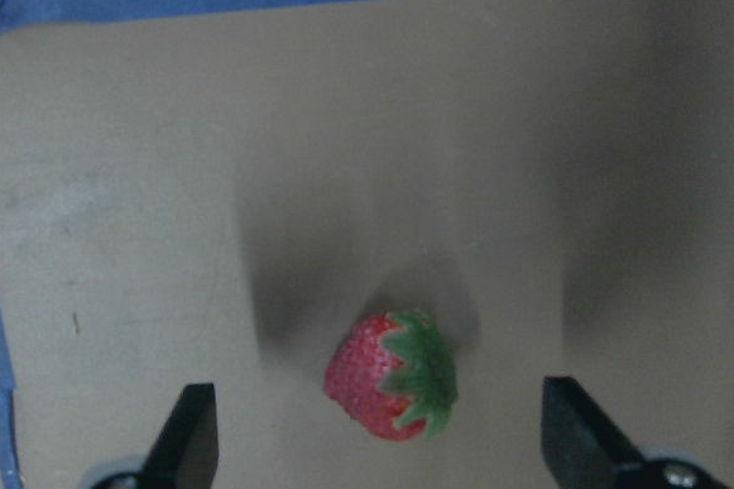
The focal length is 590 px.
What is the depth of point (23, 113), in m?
0.15
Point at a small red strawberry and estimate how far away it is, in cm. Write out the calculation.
Pixel: (389, 375)
Edges: (350, 335), (448, 412)
Size in pixels = sqrt((448 - 350)^2 + (412 - 335)^2) = 125 px
True size ≈ 3.1 cm
Distance from the camera = focal length * true size / size in pixels = 590 * 3.1 / 125 = 14.6 cm
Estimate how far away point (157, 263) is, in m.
0.16
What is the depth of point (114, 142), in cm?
15.5
